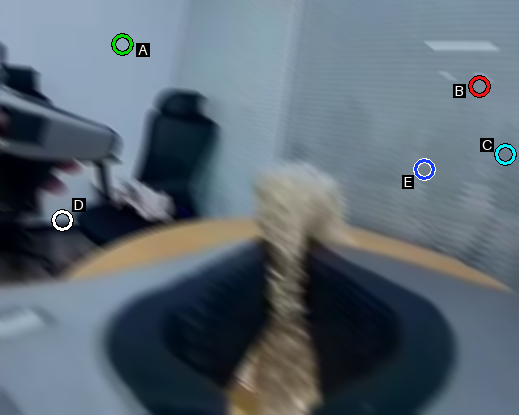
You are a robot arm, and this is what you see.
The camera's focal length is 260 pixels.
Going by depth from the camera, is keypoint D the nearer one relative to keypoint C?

No

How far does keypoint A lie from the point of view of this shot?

Approximately 158.5 centimeters

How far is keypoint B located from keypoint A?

Approximately 213.7 centimeters

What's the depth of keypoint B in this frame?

Approximately 60.4 centimeters

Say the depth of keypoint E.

Approximately 79.5 centimeters

